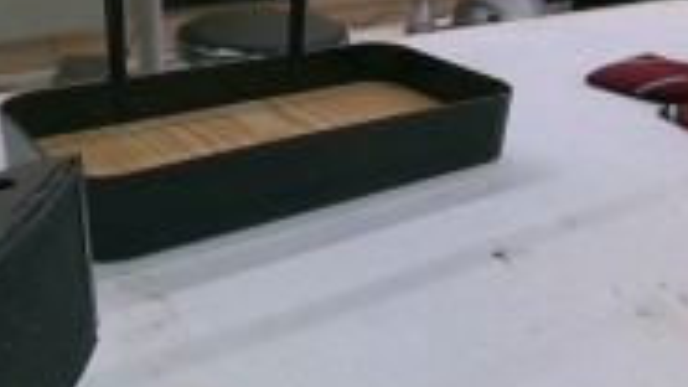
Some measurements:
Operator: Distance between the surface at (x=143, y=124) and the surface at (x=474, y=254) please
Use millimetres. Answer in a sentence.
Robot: From the surface at (x=143, y=124) to the surface at (x=474, y=254) it is 158 mm.
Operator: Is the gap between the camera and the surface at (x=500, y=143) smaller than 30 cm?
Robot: No.
